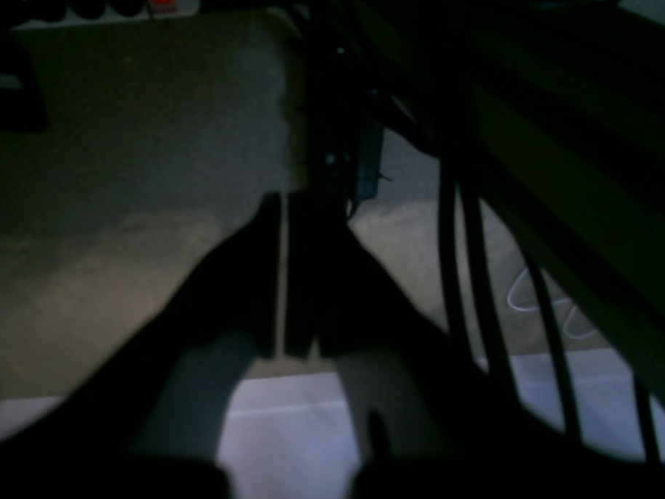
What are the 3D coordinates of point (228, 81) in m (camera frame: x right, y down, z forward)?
(-0.151, -0.243, 0.557)

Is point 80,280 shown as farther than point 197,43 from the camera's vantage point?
Yes

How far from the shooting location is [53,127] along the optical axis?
545 millimetres

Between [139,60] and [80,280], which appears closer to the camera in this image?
[139,60]

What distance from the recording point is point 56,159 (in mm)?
574

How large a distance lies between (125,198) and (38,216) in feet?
0.512

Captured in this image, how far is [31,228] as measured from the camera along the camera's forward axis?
2.093 ft

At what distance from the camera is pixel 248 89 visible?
568mm

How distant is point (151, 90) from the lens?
54.3 centimetres

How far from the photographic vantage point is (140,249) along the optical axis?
70.1 cm

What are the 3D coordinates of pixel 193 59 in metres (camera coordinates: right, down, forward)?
(-0.194, -0.265, 0.532)

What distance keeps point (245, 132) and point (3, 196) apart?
417mm

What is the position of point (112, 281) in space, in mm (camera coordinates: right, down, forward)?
(-436, 64, 737)

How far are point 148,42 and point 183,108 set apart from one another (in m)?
0.095

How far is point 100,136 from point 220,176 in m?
0.190

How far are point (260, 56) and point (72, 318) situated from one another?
0.655m

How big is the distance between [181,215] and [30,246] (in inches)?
11.27

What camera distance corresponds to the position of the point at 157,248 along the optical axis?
2.322 ft

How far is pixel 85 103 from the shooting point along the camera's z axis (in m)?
0.537

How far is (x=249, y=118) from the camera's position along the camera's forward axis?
0.595 m
